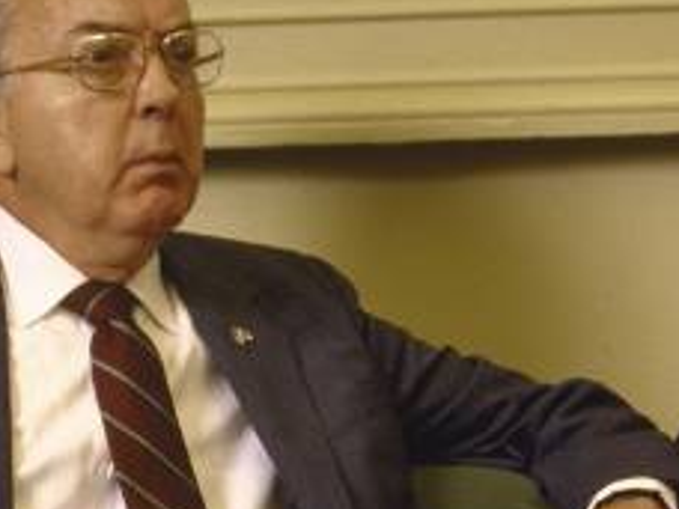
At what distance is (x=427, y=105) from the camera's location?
2.70m

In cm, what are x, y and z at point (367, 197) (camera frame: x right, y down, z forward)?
(3, -6, 277)

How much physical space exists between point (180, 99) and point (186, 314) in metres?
0.21

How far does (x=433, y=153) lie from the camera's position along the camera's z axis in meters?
2.76

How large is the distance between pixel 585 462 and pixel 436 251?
50 cm

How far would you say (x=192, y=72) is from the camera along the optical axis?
7.61 ft

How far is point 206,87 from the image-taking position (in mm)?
2636

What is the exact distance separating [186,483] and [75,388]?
0.13 m

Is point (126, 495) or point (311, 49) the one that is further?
point (311, 49)

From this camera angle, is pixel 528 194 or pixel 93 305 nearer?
pixel 93 305

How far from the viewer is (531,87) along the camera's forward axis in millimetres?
2707

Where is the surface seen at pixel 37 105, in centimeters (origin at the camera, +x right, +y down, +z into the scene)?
(-28, -14, 226)

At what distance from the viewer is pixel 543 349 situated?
2.78 meters

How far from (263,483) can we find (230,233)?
1.81 ft

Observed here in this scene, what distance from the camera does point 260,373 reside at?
2291 millimetres

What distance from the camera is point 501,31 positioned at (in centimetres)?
273

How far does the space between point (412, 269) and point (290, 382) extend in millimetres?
508

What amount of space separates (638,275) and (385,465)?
595 mm

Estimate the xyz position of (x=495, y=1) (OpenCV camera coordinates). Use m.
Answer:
(0.18, -0.28, 2.72)

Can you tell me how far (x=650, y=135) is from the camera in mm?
2735

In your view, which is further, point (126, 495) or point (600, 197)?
point (600, 197)
